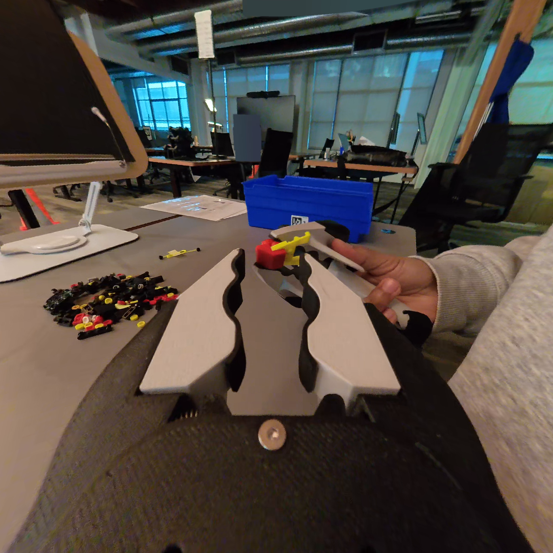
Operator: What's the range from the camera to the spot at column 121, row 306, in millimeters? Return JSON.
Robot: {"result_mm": 277}
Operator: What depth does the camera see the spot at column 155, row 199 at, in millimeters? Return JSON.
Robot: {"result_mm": 3771}
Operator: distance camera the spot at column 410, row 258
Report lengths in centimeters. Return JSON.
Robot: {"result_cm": 22.7}
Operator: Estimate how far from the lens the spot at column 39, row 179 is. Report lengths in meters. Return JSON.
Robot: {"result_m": 0.313}
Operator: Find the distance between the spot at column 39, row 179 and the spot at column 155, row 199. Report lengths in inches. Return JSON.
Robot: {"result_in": 156.9}
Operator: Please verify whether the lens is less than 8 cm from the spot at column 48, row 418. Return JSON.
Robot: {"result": false}
